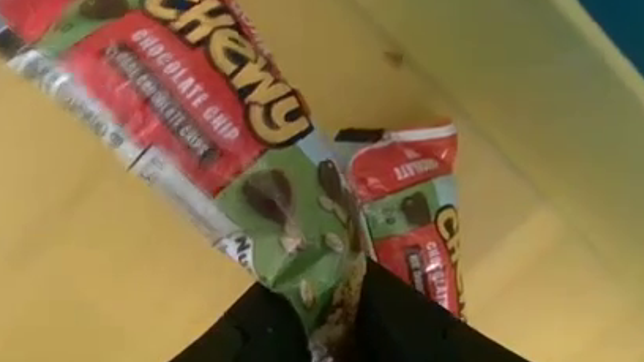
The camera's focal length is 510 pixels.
**Question:** Estimate the distance between the camera and the red-and-green chewy bar seen at (204, 87). No need to be exact. If something is missing from the image, reply "null".
**Answer:** Approximately 8 cm

